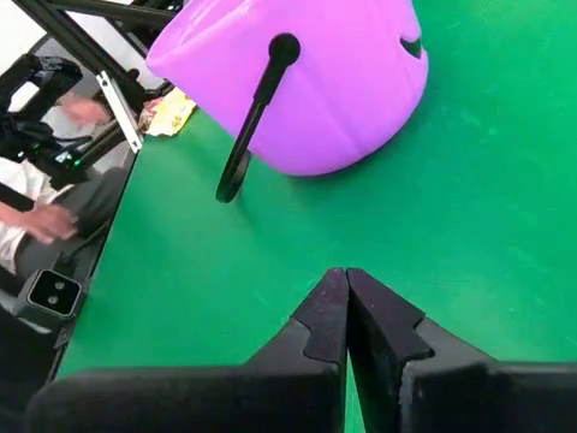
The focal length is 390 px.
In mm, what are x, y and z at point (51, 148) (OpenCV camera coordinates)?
(-468, -135, 800)

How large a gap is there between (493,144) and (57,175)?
81.1 cm

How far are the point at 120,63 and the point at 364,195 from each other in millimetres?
618

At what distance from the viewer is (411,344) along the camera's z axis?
6.3 cm

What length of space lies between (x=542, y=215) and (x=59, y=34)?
2.397 ft

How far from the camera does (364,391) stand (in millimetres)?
83

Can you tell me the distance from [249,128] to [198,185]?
0.224 m

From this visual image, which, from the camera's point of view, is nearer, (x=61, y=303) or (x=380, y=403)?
(x=380, y=403)

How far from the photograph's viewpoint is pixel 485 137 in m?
0.231

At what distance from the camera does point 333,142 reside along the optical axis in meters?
0.255

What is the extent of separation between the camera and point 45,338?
1.477 ft

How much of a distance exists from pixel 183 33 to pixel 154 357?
0.246 metres

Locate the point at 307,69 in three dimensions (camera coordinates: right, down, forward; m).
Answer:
(0.011, -0.081, 0.214)

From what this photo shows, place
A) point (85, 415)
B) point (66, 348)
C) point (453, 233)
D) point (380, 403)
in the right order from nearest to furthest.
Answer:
point (85, 415)
point (380, 403)
point (453, 233)
point (66, 348)

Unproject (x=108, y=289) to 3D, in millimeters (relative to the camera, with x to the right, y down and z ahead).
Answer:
(-187, 76, 419)

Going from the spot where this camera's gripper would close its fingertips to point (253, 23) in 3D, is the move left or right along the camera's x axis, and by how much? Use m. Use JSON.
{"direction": "left", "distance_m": 0.035}

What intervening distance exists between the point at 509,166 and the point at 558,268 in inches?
2.70

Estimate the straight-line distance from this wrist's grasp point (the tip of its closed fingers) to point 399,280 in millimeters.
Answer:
111

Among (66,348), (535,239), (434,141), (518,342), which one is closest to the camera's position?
(518,342)

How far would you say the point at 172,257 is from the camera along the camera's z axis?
37.6 cm

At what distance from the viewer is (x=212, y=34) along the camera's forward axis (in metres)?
0.199

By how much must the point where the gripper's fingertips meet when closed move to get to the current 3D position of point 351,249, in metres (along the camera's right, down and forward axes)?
(0.022, 0.002, 0.136)

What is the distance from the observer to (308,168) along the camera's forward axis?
0.278m

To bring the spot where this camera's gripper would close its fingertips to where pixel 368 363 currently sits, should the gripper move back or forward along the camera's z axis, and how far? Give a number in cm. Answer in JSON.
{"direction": "back", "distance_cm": 2.9}

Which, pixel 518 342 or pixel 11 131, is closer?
pixel 518 342

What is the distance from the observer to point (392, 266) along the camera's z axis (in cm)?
21.7
